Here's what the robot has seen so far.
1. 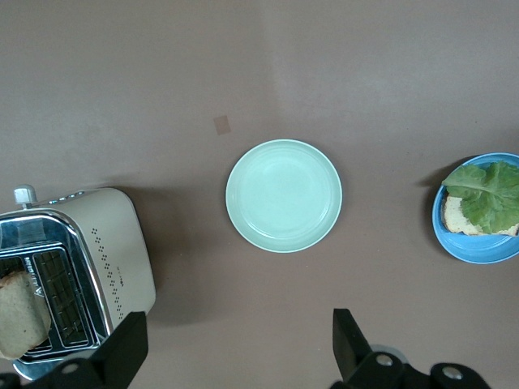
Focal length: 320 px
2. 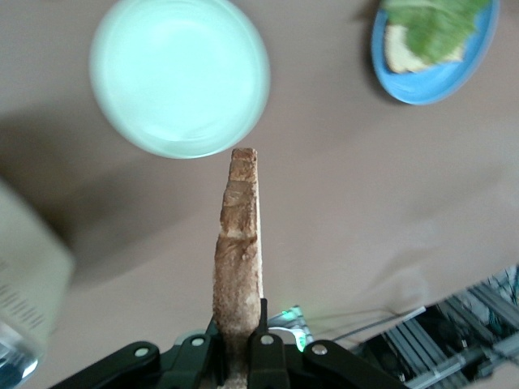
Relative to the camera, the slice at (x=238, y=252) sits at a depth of 126 mm.
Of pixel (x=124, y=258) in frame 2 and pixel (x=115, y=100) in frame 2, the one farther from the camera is pixel (x=124, y=258) in frame 2.
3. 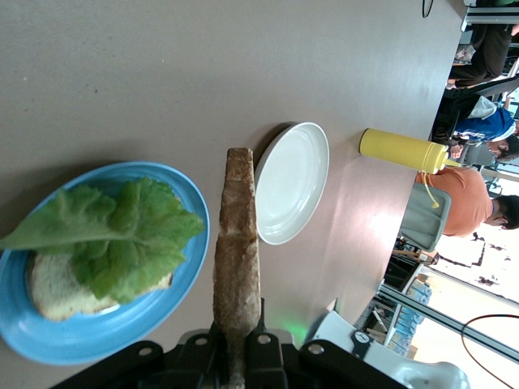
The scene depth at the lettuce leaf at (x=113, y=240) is 267 mm.
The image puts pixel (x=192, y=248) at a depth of 378 mm.
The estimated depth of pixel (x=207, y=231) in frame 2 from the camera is 525 mm.
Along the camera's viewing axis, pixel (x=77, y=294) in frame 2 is 510 mm out.
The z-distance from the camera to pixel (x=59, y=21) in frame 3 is 218 mm.
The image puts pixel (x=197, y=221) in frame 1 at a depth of 577 mm.
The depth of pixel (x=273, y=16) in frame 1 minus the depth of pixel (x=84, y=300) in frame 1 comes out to 89 mm.
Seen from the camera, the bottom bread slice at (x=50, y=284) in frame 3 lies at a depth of 253 mm.
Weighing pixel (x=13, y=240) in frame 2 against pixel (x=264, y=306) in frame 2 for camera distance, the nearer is pixel (x=264, y=306) in frame 2.
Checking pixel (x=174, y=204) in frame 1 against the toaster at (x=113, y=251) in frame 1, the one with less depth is the toaster at (x=113, y=251) in frame 1.
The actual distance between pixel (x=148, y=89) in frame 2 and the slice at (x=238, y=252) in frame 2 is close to 334 mm.
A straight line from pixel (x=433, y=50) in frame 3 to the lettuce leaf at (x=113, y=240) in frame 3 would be 1086 mm long.
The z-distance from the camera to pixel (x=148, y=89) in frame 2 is 390 mm.
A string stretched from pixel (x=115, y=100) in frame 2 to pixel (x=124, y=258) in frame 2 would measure 255 mm.
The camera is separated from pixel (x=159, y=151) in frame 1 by 552 mm.
